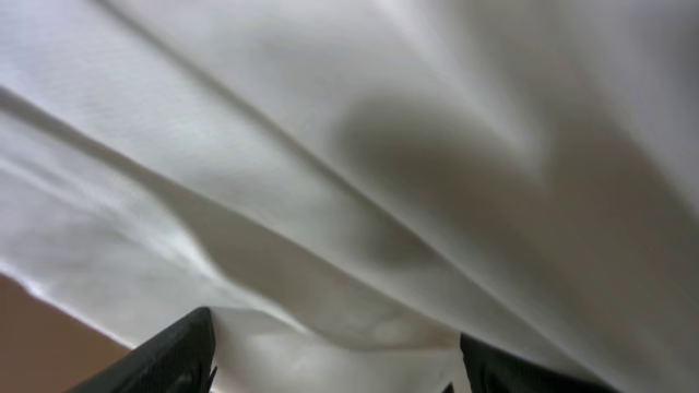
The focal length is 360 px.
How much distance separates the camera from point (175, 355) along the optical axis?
0.236 feet

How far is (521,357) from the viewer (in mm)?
68

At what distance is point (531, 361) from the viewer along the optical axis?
2.56 inches

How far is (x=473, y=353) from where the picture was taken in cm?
8.7

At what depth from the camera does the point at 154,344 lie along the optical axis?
0.227 ft

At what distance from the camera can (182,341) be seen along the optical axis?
0.075 m
